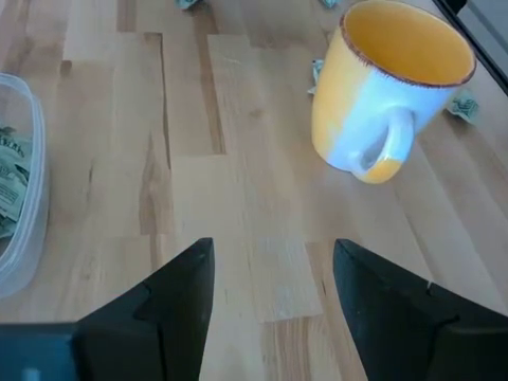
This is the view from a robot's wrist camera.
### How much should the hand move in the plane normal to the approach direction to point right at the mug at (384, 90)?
right: 0.069m, up: 0.044m

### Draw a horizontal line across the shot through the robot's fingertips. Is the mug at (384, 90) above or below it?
above

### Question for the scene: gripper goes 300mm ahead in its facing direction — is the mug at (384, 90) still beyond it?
no

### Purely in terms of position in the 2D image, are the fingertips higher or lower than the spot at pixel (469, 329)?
higher

